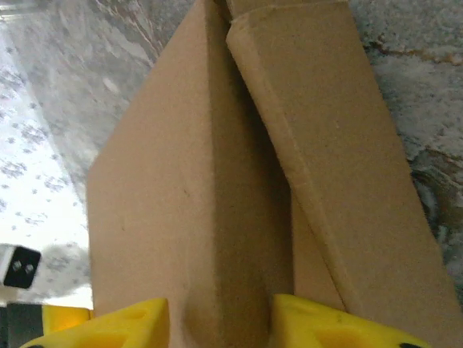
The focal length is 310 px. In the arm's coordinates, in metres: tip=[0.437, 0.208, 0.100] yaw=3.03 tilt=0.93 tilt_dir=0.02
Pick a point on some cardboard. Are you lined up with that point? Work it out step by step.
Cardboard: at (299, 54)
Where the gripper would land if lowered vertically: (220, 311)
Offset right in the picture ≈ -0.009 m, after correcting for the viewing angle (in raw pixels, the point is right of the landing spot)
Offset up in the picture ≈ 0.066 m
Picture right, in the arm's axes = (cos(yaw), sin(yaw)) = (cos(3.03), sin(3.03)) = (-0.994, 0.111)
Picture up, in the arm's axes = (-sin(yaw), cos(yaw)) = (-0.111, -0.994)
Move = offset right × picture right + offset up × picture up = -0.009 × (-0.994, 0.111) + 0.066 × (-0.111, -0.994) = (0.002, -0.067) m
Goal = tip + move = (0.437, 0.208) + (0.002, -0.067) = (0.439, 0.141) m
Length of the move = √(0.002² + (-0.067)²) = 0.067 m
Lined up (within 0.02 m)? 0.067 ≥ 0.02, so no
